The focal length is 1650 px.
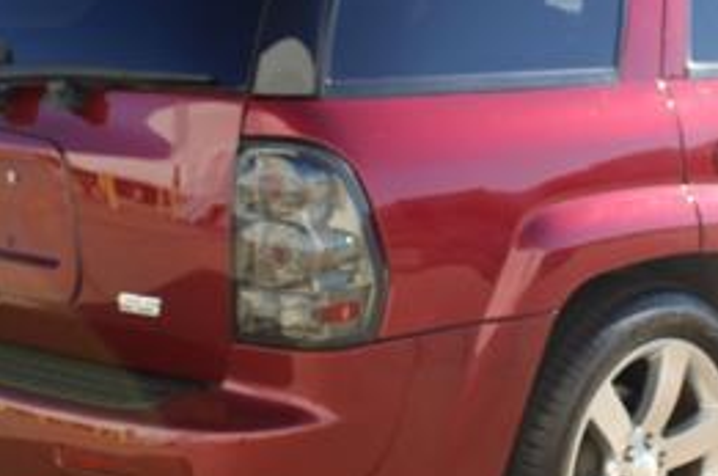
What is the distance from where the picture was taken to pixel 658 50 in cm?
340

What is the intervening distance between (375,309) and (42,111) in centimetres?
74

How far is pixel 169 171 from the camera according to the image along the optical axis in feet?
9.69

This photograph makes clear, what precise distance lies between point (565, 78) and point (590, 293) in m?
0.43

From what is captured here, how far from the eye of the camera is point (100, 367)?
10.2 ft

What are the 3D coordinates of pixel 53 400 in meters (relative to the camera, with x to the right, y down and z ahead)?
(-0.54, 0.29, 3.02)

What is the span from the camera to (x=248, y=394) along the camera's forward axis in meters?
2.91

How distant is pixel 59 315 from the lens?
3.14 metres

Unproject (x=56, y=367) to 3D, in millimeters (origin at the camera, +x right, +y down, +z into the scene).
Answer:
(-558, 239, 3140)

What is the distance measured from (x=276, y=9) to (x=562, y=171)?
2.09ft

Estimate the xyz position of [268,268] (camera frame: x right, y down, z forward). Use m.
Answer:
(-0.16, 0.05, 2.90)

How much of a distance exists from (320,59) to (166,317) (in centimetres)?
54

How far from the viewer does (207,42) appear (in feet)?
9.74

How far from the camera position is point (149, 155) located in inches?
117

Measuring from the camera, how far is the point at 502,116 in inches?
122

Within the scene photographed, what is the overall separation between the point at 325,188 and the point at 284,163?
0.08 meters

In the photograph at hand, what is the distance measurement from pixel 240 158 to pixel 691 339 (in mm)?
1095

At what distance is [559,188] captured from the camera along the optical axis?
3131mm
